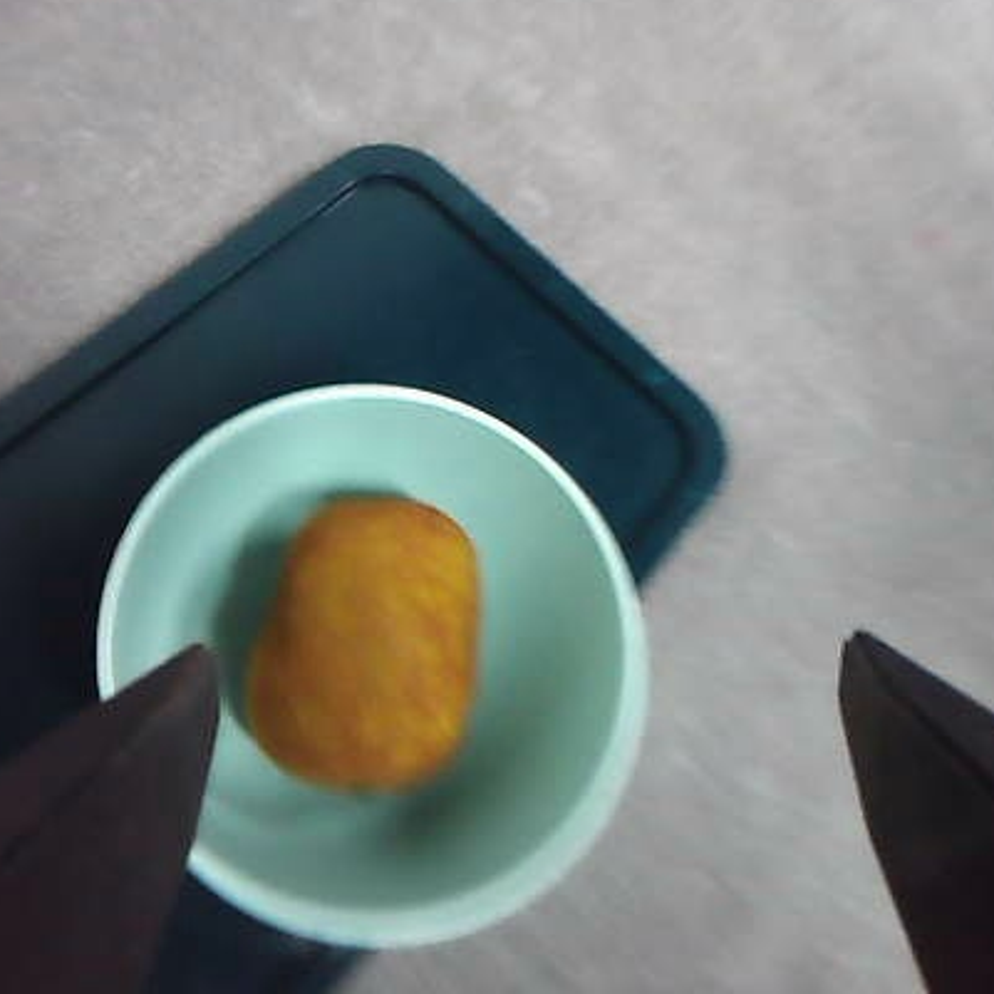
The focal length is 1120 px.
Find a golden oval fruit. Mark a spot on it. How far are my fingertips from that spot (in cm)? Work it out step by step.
Where the fingertips would meet: at (543, 671), depth: about 12.3 cm
Golden oval fruit: at (365, 643), depth: about 26.1 cm
Forward = object depth - fingertip depth = 26.1 - 12.3 = 13.8 cm
Right of the fingertips: about -4.0 cm
Down from the fingertips: about 2.7 cm
Total distance = sqrt(forward^2 + right^2 + down^2) = sqrt(13.8^2 + (-4.0)^2 + 2.7^2) = 14.6 cm
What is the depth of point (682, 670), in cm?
33.5
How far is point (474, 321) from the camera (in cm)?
36.2
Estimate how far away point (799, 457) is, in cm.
38.1
